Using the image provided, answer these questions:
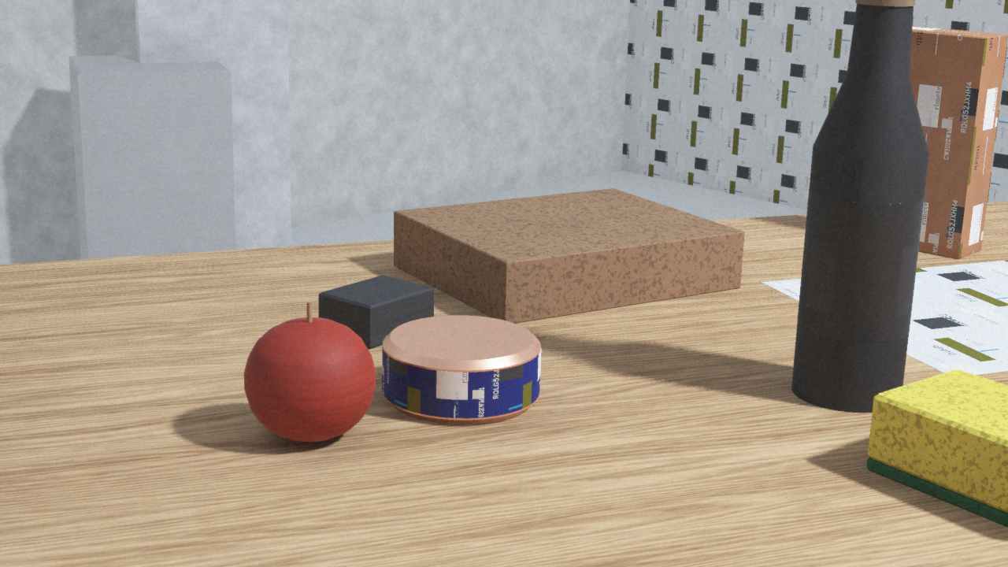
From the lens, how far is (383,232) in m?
4.273

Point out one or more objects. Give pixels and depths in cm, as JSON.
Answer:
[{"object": "block", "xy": [376, 306], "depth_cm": 82.1}, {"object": "can", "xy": [461, 369], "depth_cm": 70.2}]

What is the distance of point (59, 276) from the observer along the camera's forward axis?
0.957m

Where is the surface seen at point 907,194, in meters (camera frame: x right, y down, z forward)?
(0.209, -0.046, 0.716)

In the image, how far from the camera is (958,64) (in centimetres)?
104.0

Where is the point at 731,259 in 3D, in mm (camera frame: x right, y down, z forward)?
(159, -17, 963)

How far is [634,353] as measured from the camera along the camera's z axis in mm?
832

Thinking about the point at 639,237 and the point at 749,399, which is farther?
the point at 639,237

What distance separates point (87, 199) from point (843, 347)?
2703mm

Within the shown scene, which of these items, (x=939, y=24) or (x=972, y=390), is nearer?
(x=972, y=390)

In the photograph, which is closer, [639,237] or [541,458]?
[541,458]

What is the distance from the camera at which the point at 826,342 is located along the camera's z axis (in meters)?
0.742

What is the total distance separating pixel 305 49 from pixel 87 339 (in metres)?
3.453

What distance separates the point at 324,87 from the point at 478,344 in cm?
363.2

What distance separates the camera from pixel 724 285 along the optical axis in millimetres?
966

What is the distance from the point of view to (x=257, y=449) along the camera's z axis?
2.217 ft

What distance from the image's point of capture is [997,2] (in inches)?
162.61

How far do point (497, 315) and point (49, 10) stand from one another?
304.6cm
